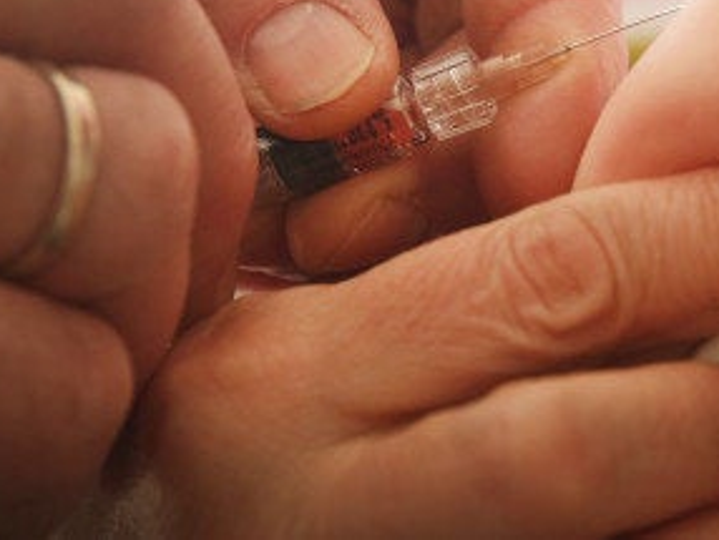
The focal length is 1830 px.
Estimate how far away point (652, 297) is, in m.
0.202
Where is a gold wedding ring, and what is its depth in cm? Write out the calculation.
Location: (71, 174)
Opposite edges: (43, 270), (84, 86)
Span in pixels = sqrt((84 - 43)^2 + (270 - 86)^2) = 189 px
Physical span ≈ 1.8 cm
Distance from the camera = focal length * physical span / span in pixels = 1830 * 1.8 / 189 = 17.4 cm
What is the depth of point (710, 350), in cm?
20.8
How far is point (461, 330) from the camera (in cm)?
20.4
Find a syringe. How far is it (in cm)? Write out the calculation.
Location: (416, 116)
Opposite edges: (260, 187), (677, 6)
Span in pixels = sqrt((677 - 260)^2 + (187 - 6)^2) = 455 px
Physical span ≈ 6.3 cm
Distance from the camera = focal length * physical span / span in pixels = 1830 * 6.3 / 455 = 25.3 cm
